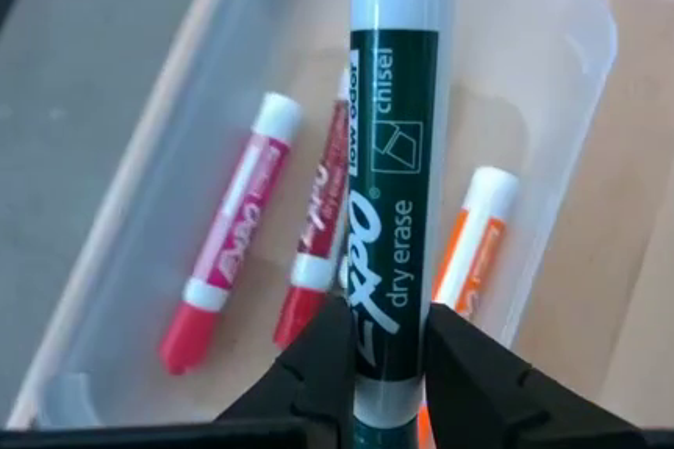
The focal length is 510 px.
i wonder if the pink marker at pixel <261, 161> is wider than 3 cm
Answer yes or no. no
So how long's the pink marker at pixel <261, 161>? 12.4 cm
